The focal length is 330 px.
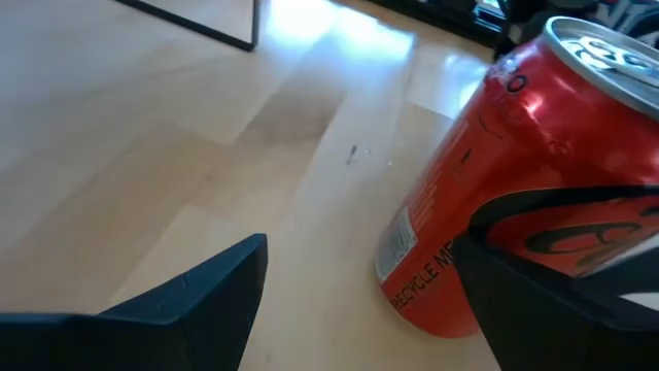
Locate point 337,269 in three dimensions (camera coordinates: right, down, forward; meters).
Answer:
(0.002, 0.039, 0.161)

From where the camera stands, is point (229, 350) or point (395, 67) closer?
point (229, 350)

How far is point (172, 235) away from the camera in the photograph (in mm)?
152

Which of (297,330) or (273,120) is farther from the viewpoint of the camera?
(273,120)

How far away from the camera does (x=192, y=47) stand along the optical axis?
0.249 metres

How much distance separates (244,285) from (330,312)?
72 millimetres

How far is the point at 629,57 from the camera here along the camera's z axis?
0.310 ft

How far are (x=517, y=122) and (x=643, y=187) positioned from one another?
0.100 ft

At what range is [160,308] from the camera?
0.198 ft

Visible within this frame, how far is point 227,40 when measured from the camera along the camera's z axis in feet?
0.862

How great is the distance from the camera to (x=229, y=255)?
0.286ft

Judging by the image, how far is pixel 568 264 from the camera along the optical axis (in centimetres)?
9.6

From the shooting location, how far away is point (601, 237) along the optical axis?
8.7cm

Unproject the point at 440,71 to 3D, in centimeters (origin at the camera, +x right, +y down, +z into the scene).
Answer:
(10.5, -11.4, 32.3)

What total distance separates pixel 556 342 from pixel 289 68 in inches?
9.69

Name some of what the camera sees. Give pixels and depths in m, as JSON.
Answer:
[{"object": "can", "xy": [484, 175], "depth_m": 0.095}]

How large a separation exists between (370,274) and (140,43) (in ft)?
0.742

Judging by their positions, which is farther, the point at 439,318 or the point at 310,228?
the point at 310,228
